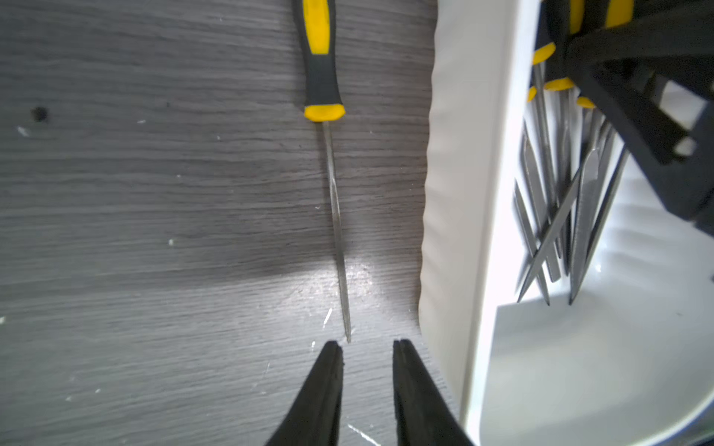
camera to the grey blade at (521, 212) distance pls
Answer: approximately 14.3 cm
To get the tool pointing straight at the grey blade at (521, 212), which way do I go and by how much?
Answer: right by 9.1 cm, up by 2.4 cm
